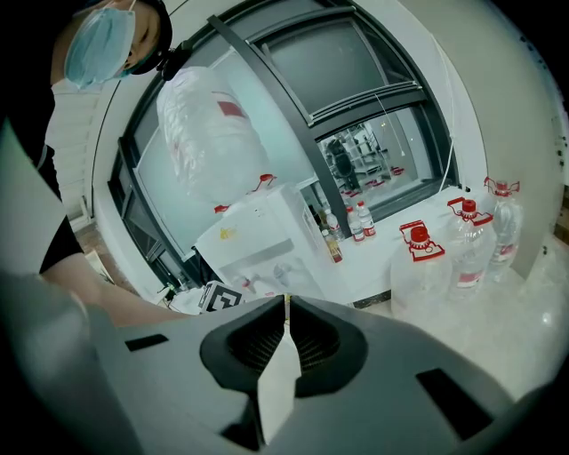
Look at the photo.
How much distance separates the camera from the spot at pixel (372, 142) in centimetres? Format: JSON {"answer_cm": 87.7}
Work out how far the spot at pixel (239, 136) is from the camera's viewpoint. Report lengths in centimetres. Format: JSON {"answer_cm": 29.5}
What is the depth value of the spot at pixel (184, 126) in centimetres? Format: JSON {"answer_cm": 24.3}
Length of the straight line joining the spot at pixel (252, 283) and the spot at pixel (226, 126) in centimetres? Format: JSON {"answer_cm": 45.1}
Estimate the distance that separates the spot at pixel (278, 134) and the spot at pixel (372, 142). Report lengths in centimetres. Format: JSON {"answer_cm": 76.7}
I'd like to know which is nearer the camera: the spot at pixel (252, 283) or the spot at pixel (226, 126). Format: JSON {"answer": "spot at pixel (226, 126)"}
